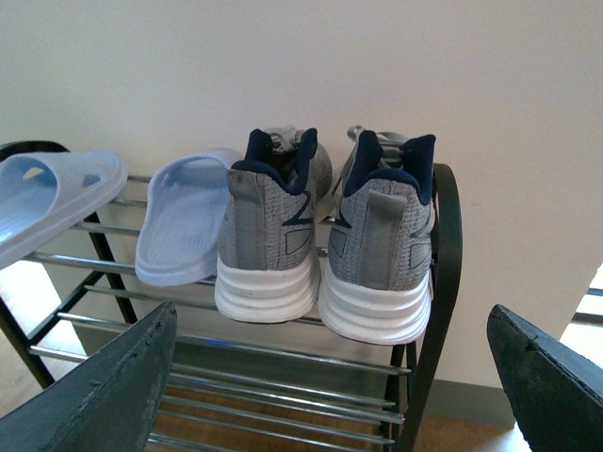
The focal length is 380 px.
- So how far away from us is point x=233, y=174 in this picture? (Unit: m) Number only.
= 0.236
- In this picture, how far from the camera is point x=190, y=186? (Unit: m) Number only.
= 0.440
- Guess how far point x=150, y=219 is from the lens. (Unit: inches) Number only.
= 14.8
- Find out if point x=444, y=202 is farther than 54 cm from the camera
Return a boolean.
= False
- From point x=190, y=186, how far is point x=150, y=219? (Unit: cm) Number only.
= 7.9
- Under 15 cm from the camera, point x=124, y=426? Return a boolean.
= True
